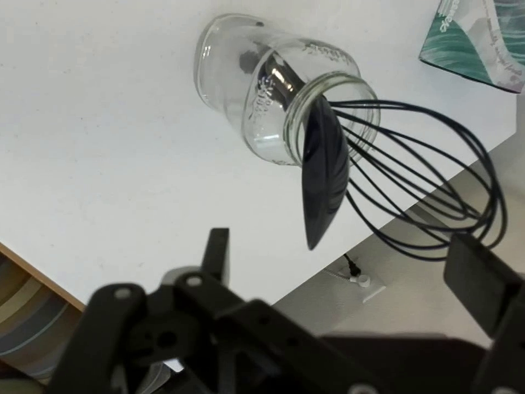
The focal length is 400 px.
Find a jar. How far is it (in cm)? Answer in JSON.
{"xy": [266, 70], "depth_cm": 25.0}
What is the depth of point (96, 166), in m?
0.370
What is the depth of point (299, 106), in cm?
22.7
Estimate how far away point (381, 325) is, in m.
0.927
